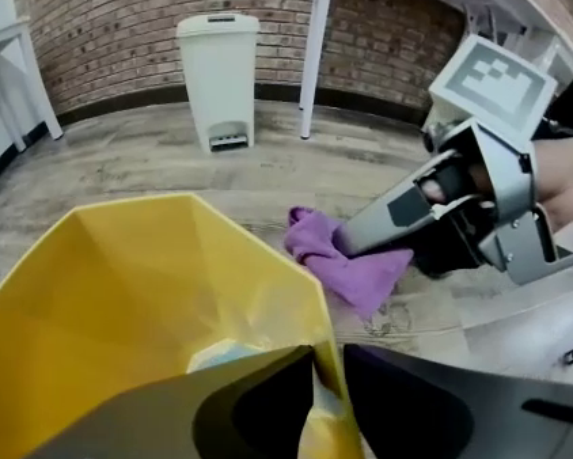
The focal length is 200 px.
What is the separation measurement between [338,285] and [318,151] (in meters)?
0.659

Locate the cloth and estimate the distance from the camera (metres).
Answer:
(341, 261), 0.146 metres

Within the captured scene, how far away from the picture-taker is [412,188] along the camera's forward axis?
0.109 metres

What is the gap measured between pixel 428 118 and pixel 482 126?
4.306 feet

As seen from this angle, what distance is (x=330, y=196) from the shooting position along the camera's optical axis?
561mm

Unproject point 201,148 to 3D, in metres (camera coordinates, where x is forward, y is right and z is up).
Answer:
(0.702, -0.303, 0.285)

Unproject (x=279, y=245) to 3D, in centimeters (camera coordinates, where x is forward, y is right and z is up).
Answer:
(45.1, -1.7, -3.4)

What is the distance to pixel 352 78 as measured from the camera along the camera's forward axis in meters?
0.946

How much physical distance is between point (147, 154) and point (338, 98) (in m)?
0.967

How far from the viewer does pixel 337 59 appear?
88.2 cm

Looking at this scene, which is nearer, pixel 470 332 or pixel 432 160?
pixel 432 160

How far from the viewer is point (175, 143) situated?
73.0 cm

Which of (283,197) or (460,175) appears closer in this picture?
(460,175)

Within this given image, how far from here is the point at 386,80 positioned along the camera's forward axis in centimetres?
92.9

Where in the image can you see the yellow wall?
[124,299]

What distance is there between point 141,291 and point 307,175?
54.4 cm

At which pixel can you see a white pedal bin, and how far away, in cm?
(217, 78), 49.2 cm

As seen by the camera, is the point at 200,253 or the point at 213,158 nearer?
the point at 200,253

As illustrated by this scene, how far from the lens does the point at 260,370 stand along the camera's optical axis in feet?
0.223

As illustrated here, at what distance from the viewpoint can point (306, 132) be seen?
75.1 centimetres
